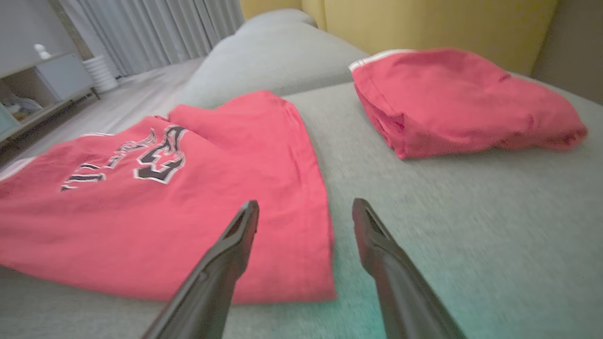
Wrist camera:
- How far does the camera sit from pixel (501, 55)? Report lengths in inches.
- 18.5 inches
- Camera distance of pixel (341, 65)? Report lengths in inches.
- 22.0 inches
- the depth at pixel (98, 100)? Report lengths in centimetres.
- 234.6 centimetres
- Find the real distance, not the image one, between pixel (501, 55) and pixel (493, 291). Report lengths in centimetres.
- 58.6 centimetres
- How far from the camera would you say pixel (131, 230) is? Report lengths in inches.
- 6.3 inches
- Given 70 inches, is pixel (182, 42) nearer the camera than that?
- No
